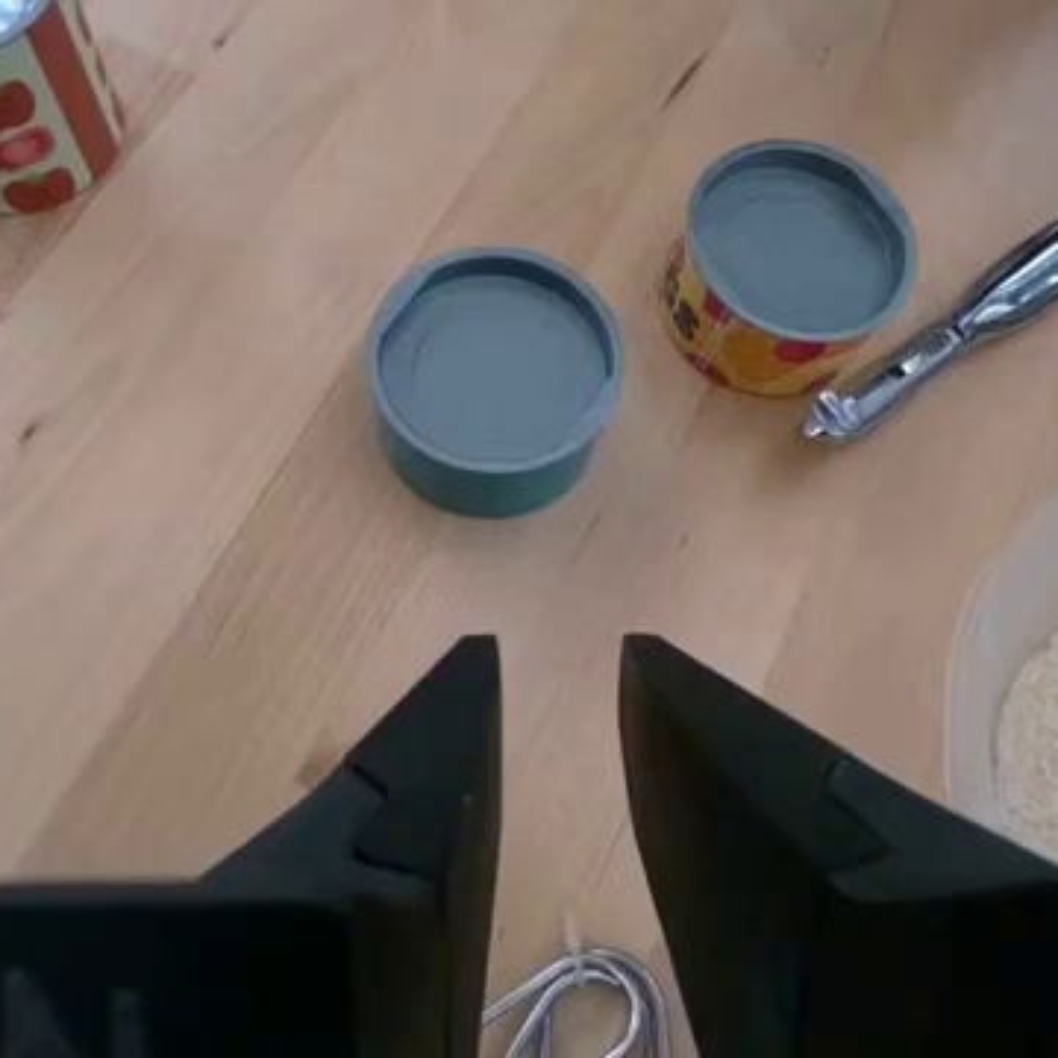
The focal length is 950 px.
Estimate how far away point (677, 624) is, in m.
0.25
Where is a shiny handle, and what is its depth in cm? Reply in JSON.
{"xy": [1033, 277], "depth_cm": 28.8}
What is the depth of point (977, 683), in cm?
21.2
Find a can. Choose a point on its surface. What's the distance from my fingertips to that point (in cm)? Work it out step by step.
Where the fingertips would meet: at (569, 689), depth ≈ 10.9 cm
Can: at (792, 260), depth ≈ 25.8 cm
Forward = object depth - fingertip depth = 25.8 - 10.9 = 14.9 cm
Right of the fingertips ≈ 7.5 cm
Down from the fingertips ≈ -9.1 cm
Straight-line distance = sqrt(forward^2 + right^2 + down^2) = sqrt(14.9^2 + 7.5^2 + (-9.1)^2) = 19.0 cm
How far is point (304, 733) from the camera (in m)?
0.24
